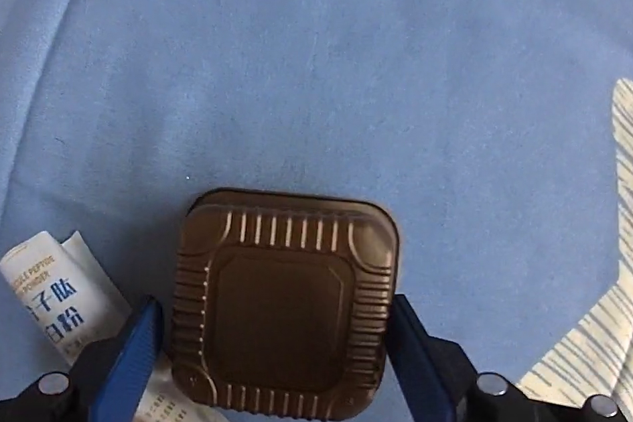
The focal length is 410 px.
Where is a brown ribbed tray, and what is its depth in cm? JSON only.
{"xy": [285, 308], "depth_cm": 10.0}
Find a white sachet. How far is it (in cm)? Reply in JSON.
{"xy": [62, 297], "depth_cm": 10.5}
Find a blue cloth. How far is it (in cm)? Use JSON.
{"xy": [343, 29], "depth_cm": 13.0}
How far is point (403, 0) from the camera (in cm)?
12.8
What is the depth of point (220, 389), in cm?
10.1
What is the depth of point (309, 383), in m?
0.099
